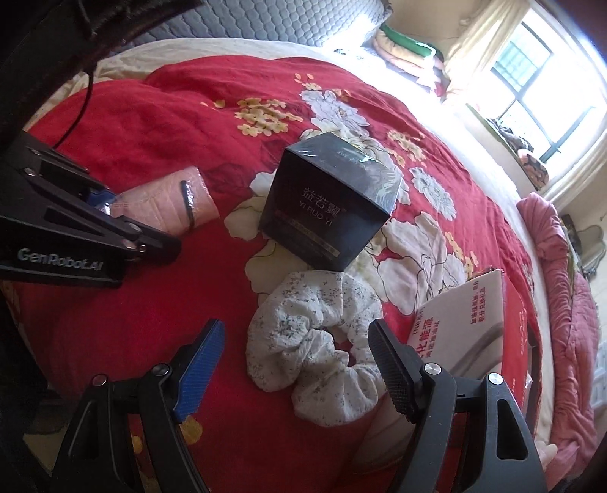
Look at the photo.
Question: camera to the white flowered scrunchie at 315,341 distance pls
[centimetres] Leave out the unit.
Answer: 11.7

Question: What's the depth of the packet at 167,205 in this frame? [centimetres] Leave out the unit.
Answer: 13.0

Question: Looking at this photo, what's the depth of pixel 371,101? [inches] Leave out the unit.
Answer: 16.3

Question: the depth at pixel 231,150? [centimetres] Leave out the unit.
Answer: 19.3

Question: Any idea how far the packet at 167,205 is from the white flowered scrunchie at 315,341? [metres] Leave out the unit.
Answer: 0.121

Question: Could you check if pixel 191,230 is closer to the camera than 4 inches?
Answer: nope

